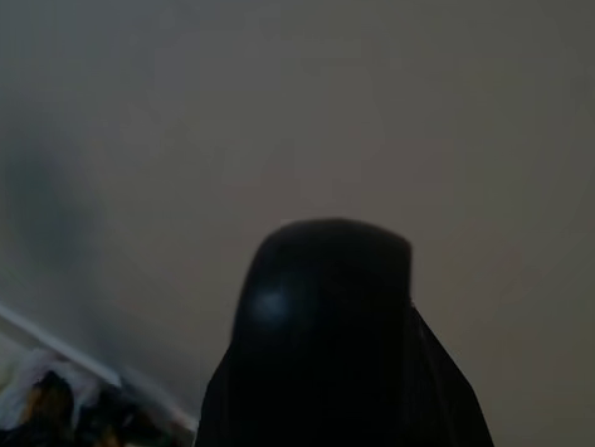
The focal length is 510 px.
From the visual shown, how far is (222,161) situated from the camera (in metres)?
0.34

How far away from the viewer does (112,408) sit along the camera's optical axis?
0.80m

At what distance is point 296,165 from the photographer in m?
0.30

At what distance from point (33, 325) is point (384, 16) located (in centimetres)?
82.2

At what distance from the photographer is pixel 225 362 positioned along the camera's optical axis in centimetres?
7.7

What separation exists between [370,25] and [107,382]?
0.74 m

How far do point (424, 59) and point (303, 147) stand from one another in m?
0.09

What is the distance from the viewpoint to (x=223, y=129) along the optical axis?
317 mm

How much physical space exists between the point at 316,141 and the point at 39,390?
2.282 ft

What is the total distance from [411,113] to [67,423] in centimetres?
72.1

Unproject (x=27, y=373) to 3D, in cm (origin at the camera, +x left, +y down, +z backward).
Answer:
(43.7, 24.1, -82.0)

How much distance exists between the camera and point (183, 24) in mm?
280

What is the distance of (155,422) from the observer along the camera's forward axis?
2.554 feet

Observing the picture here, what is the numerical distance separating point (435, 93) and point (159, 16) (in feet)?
0.54

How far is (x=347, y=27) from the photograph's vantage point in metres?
0.23

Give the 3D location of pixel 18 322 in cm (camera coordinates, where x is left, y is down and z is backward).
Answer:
(47.1, 16.7, -85.1)

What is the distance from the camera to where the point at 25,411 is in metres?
0.76

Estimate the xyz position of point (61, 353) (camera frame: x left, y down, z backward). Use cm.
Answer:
(38.5, 21.0, -82.7)
